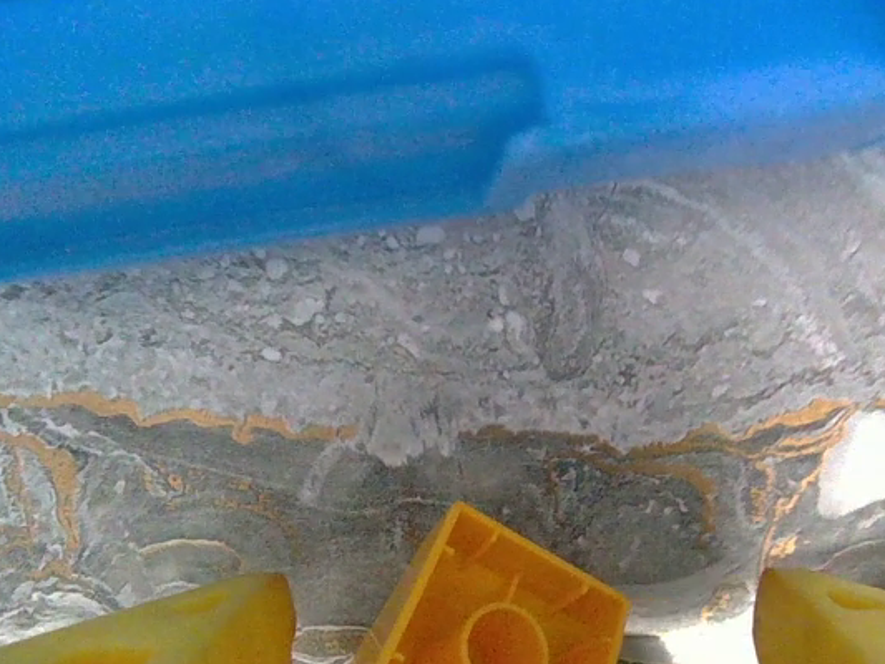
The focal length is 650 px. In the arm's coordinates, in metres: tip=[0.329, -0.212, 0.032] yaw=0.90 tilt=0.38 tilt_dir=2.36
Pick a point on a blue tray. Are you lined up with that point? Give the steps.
Blue tray: pixel (168, 108)
Going straight down, the gripper lands at: (520, 607)
Gap right in the image ≈ -0.029 m
Gap up in the image ≈ 0.057 m
Image right, in the arm's axes = (cos(yaw), sin(yaw)) = (cos(0.90), sin(0.90)) = (0.622, 0.783)
Image up, in the arm's axes = (-sin(yaw), cos(yaw)) = (-0.783, 0.622)
Move = gap right × image right + gap up × image up = -0.029 × (0.622, 0.783) + 0.057 × (-0.783, 0.622) = (-0.063, 0.013) m
Goal = tip + move = (0.329, -0.212) + (-0.063, 0.013) = (0.266, -0.199) m
Distance to move = √((-0.063)² + 0.013²) = 0.064 m
Lined up (within 0.02 m)? 0.064 ≥ 0.02, so no
